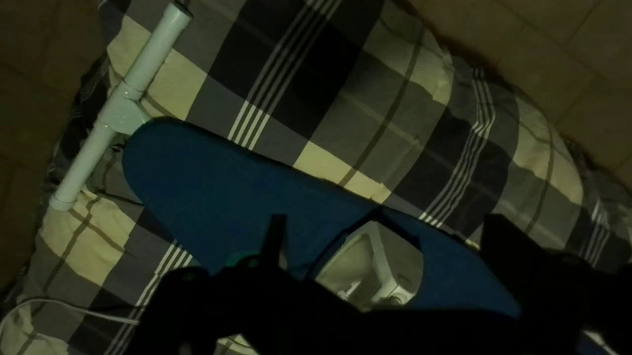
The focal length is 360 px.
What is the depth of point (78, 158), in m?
0.529
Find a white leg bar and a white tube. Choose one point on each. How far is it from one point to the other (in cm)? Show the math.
White leg bar: at (124, 115), depth ~ 50.4 cm
White tube: at (176, 15), depth ~ 47.4 cm
Offset across the image ~ 15.1 cm
Depth offset = 50.4 - 47.4 = 3.0 cm
Distance = sqrt(offset across the image**2 + depth offset**2) = sqrt(15.1**2 + 3.0**2) = 15.4 cm
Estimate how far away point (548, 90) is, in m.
1.298
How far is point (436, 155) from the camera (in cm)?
50.9
